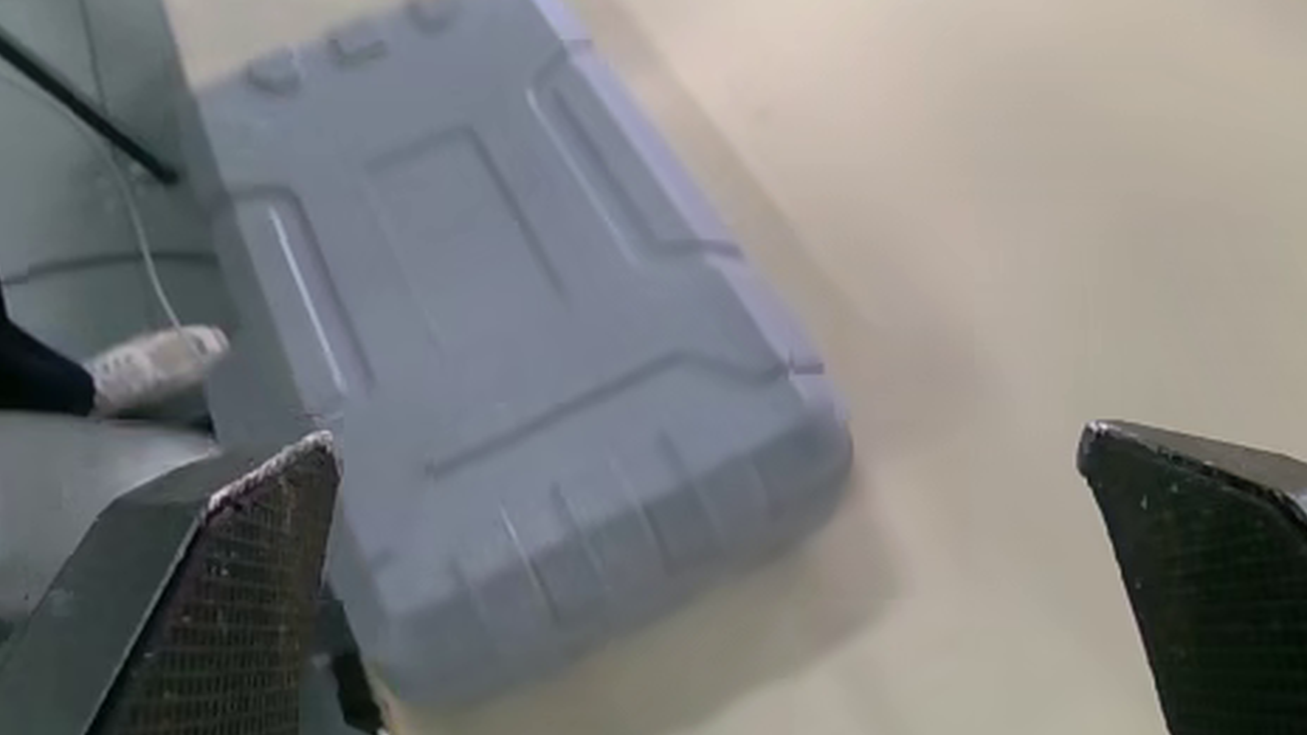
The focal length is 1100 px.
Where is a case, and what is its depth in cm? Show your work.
Position in the image: (499, 316)
Endpoints: (302, 405), (727, 231)
Apparent size = sqrt((727 - 302)**2 + (405 - 231)**2) = 459 px
True size ~ 10.9 cm
Depth = focal length * true size / apparent size = 1100 * 10.9 / 459 = 26.1 cm
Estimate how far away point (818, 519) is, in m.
0.252
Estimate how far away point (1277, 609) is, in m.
0.073
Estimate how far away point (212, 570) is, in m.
0.072
